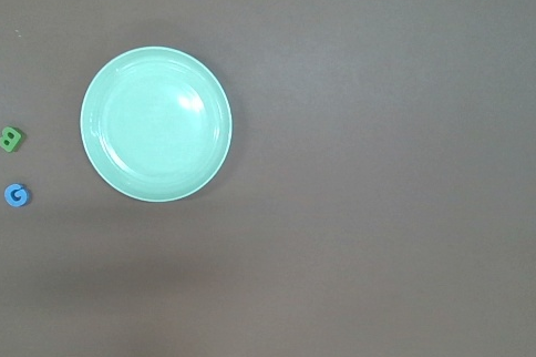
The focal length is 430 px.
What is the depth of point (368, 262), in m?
0.616
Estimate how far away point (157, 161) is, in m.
0.588
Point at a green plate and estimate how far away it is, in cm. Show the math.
Location: (156, 118)
Endpoints: (156, 47), (156, 201)
Size in pixels = 201 - 47 = 154 px
Actual size: about 19.8 cm
Depth = focal length * actual size / size in pixels = 430 * 19.8 / 154 = 55.3 cm
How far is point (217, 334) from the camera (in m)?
0.644
